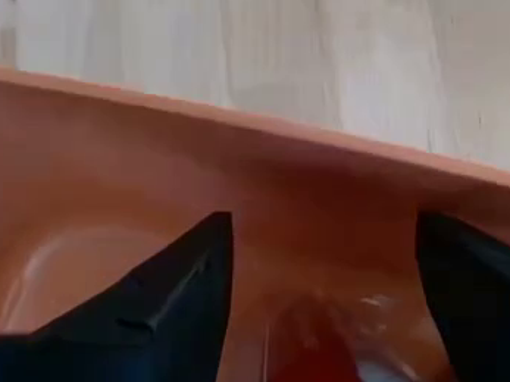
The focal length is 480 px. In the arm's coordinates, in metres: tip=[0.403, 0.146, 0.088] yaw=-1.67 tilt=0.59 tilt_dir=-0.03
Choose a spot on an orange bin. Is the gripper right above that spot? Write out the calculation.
Orange bin: at (52, 190)
Spot straight below the gripper: (325, 248)
Offset right in the picture ≈ -0.085 m
Offset up in the picture ≈ 0.017 m
Picture right, in the arm's axes = (cos(yaw), sin(yaw)) = (cos(-1.67), sin(-1.67)) = (-0.099, -0.995)
Picture up, in the arm's axes = (-sin(yaw), cos(yaw)) = (0.995, -0.099)
Move = offset right × picture right + offset up × picture up = -0.085 × (-0.099, -0.995) + 0.017 × (0.995, -0.099) = (0.025, 0.083) m
New position = tip + move = (0.403, 0.146) + (0.025, 0.083) = (0.428, 0.229) m
Distance to move = √(0.025² + 0.083²) = 0.087 m
Lined up (within 0.02 m)? 0.087 ≥ 0.02, so no
